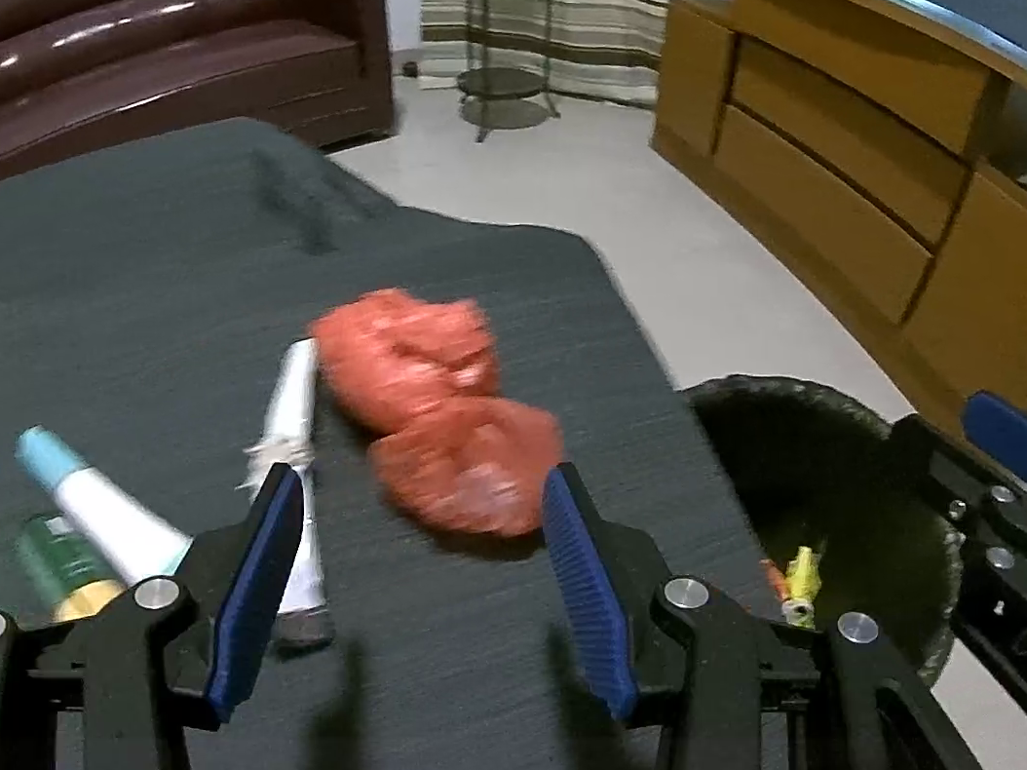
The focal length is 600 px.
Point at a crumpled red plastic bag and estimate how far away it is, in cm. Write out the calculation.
Pixel: (442, 423)
Edges: (458, 533), (470, 397)
Apparent size = √((470 − 458)² + (533 − 397)²) = 137 px
Physical size ≈ 4.0 cm
Depth = focal length × physical size ÷ apparent size = 600 × 4.0 ÷ 137 = 17.5 cm
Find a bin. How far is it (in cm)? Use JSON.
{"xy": [861, 442], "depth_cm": 30.6}
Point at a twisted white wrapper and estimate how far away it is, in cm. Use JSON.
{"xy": [293, 404], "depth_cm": 20.2}
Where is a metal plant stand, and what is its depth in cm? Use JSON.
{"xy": [506, 85], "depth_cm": 175.8}
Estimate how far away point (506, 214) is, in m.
1.415
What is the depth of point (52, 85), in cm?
148.3
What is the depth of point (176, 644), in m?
0.066
